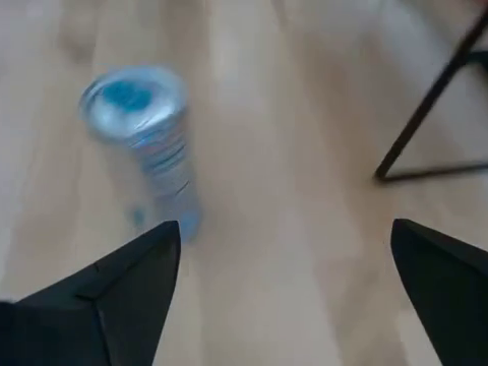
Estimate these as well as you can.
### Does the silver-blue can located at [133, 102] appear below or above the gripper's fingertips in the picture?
above

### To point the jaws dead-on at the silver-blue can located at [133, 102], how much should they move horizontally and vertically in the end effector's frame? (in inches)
2.8 to the left, 1.4 up

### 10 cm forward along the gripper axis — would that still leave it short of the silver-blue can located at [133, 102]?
no

